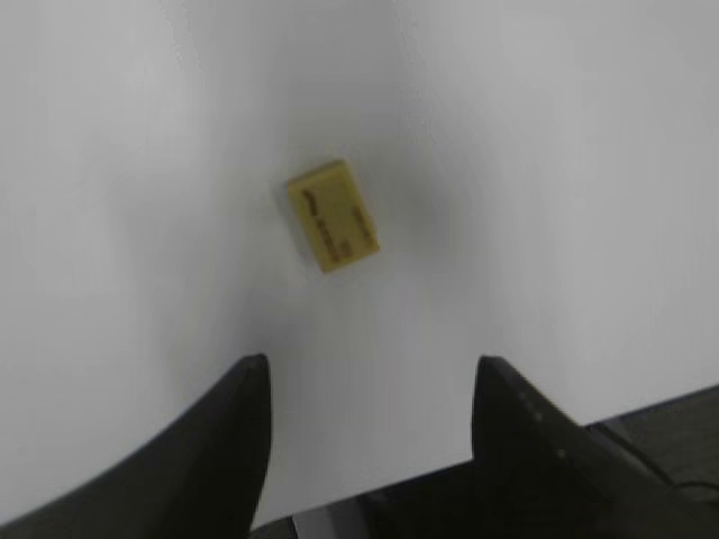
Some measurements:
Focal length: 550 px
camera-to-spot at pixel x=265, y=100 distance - 17.1 cm
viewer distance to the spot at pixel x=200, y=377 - 19.7 cm
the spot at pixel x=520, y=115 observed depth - 18.7 cm
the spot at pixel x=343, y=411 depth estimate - 21.2 cm
